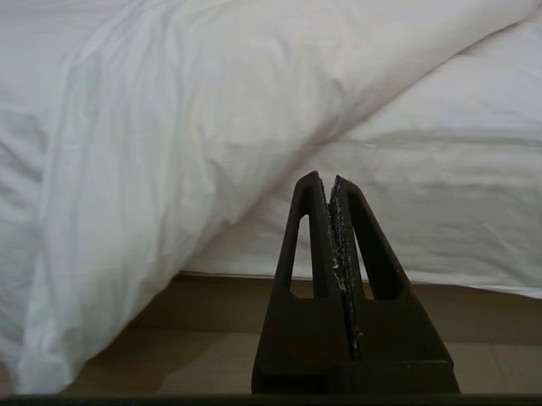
From this vantage point, how far off is the spot at pixel (x=252, y=61)?
A: 37 cm B: 25 cm
Answer: A: 37 cm
What depth would a depth sensor at the camera report for the spot at pixel (x=291, y=54)?
A: 26 cm B: 37 cm C: 53 cm
Answer: B: 37 cm
How far away from the viewer does the spot at pixel (x=528, y=156) sit?
A: 64 cm B: 36 cm C: 116 cm
Answer: B: 36 cm
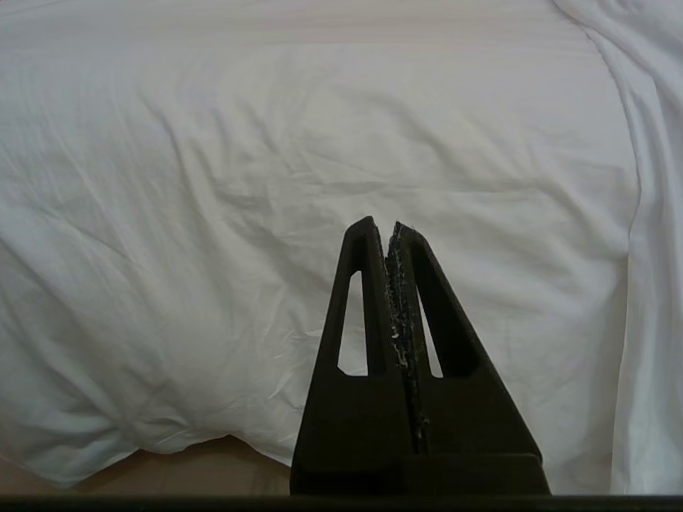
From this vantage point, how far off is the spot at pixel (x=608, y=77)?
A: 39 cm B: 13 cm C: 22 cm D: 7 cm
Answer: A: 39 cm
What depth would a depth sensor at the camera report for the spot at pixel (x=251, y=109)?
A: 20 cm B: 40 cm
Answer: B: 40 cm
How far away from the viewer does the spot at pixel (x=548, y=294) sit?
A: 37 cm B: 74 cm
Answer: A: 37 cm
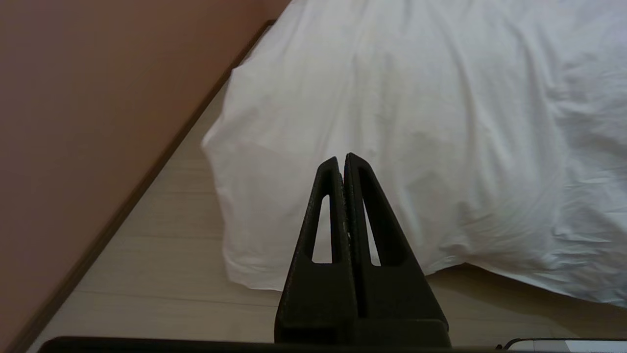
From this vantage point, how far off is the spot at pixel (x=105, y=41)?
A: 50 cm B: 403 cm C: 201 cm D: 100 cm
Answer: D: 100 cm
What depth would a depth sensor at the camera report for the spot at pixel (x=190, y=170)?
A: 60 cm B: 123 cm
Answer: B: 123 cm
How far away from the viewer does the spot at pixel (x=467, y=143) sit?
A: 30 cm B: 65 cm C: 44 cm
Answer: C: 44 cm
